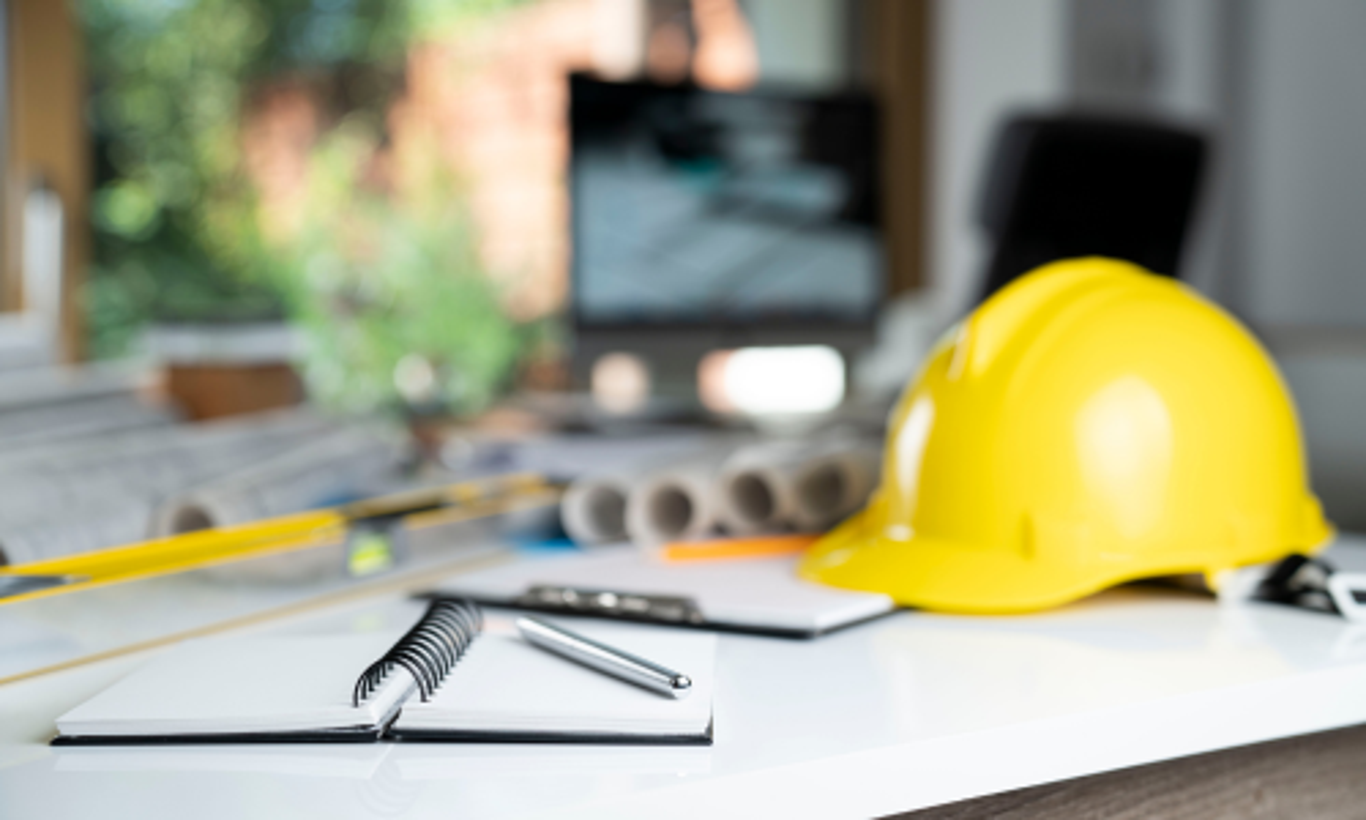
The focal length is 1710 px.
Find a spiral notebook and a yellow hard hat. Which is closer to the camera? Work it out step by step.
Spiral notebook: pixel (397, 690), depth ≈ 74.4 cm
Yellow hard hat: pixel (1080, 452), depth ≈ 91.0 cm
Depths: 74.4 < 91.0
Answer: spiral notebook
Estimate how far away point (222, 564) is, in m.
0.899
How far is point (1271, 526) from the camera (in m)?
0.948
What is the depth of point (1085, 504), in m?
0.908
